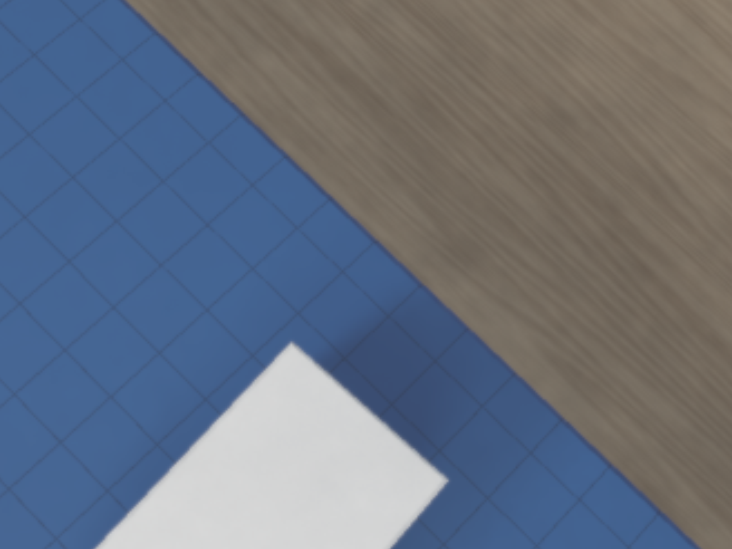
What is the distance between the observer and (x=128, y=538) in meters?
0.219

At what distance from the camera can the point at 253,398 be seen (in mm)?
232

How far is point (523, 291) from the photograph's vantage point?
47.67 inches

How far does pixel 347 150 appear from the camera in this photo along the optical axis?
1.228 metres

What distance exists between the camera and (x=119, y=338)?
0.270 meters

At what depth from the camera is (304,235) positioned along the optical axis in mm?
285

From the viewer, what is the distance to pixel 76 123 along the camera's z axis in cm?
28.5

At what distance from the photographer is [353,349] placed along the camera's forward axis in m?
0.278

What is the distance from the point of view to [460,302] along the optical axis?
119.6cm
